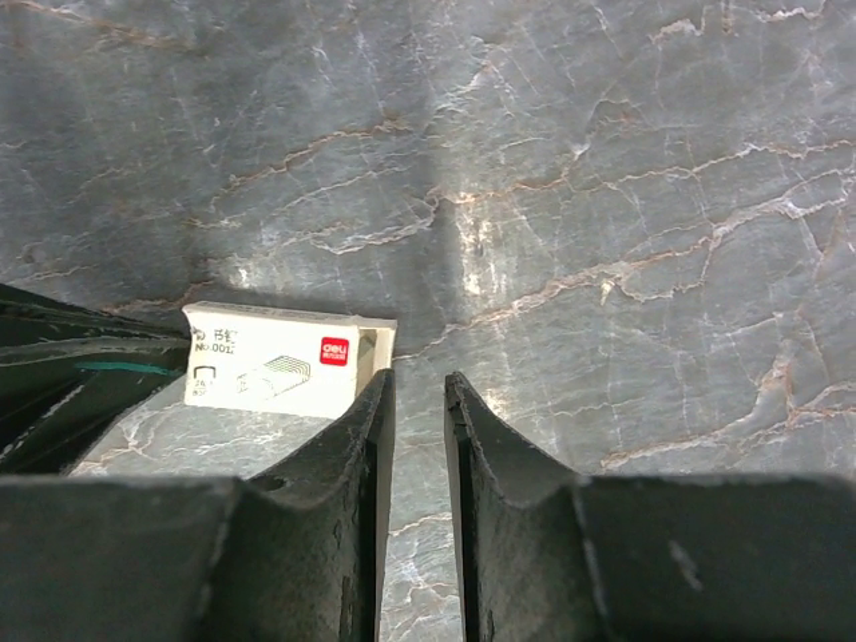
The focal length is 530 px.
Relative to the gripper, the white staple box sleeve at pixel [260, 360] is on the left.
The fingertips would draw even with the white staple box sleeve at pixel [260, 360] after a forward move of 1.4 cm.
